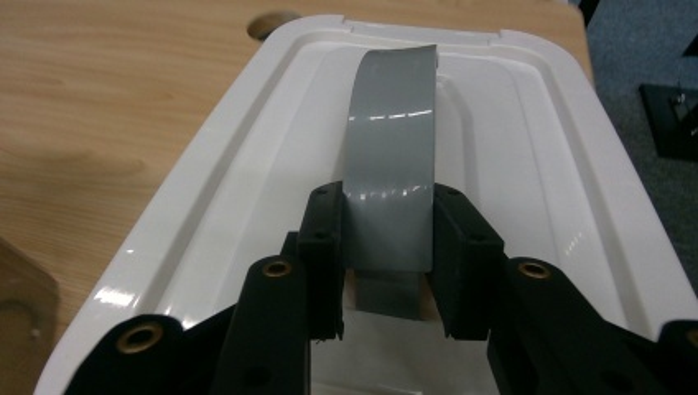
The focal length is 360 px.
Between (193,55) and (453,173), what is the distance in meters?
0.226

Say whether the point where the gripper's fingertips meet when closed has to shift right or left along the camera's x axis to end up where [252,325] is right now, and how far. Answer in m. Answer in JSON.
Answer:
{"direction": "left", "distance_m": 0.024}

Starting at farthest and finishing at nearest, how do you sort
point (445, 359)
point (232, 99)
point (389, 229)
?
point (232, 99)
point (445, 359)
point (389, 229)

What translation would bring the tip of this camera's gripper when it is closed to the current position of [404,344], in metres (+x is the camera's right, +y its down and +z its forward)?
(0.015, 0.055, 0.037)

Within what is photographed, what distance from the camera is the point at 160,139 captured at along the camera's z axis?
0.231 m

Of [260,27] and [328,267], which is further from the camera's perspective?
[260,27]

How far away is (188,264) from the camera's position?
0.475ft

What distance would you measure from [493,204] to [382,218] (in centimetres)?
9.0

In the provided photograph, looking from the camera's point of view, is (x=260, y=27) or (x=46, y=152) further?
(x=260, y=27)

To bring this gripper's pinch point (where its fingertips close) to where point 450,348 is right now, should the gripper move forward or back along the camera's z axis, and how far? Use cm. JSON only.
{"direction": "forward", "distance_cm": 3.3}

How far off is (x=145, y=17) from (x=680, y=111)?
1320 mm

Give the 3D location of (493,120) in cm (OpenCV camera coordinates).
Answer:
(8.3, -4.4, 20.4)

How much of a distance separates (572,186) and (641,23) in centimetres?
157.1

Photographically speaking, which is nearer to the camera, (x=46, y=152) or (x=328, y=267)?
(x=328, y=267)

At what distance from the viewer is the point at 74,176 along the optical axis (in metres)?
0.217

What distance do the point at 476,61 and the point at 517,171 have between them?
0.317ft

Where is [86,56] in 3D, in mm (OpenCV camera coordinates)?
(-213, -114, 289)

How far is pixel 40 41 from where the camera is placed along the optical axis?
304mm

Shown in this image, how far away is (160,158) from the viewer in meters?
0.222

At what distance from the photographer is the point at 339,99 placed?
0.702 feet

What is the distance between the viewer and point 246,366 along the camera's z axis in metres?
0.048

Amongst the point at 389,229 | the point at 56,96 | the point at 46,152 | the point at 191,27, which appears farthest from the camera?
the point at 191,27

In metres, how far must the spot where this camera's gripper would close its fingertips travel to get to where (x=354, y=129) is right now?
0.030

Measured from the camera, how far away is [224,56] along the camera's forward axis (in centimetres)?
27.8

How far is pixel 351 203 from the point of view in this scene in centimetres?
10.5

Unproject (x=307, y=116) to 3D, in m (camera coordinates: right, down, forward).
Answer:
(-0.024, -0.046, 0.205)

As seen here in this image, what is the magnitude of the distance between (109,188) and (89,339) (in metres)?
0.136
